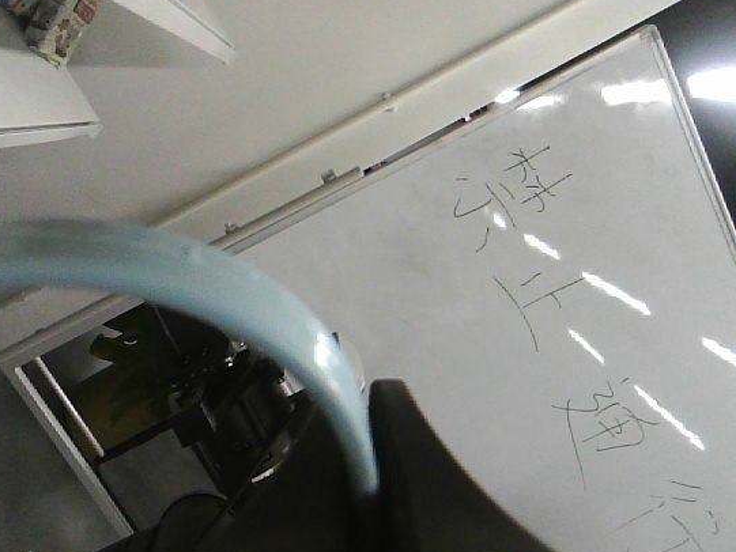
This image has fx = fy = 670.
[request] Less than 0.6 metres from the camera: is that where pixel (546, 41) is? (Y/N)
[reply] N
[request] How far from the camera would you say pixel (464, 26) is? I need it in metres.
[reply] 1.39 metres
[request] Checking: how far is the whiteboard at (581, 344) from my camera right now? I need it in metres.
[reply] 1.20 metres
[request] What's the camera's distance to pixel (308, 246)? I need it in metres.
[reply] 1.17 metres
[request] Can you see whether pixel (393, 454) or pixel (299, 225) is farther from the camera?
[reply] pixel (299, 225)
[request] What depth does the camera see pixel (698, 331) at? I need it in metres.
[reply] 1.20 metres
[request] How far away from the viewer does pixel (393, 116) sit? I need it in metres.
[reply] 1.43 metres
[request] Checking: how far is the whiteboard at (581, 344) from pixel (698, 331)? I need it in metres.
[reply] 0.20 metres
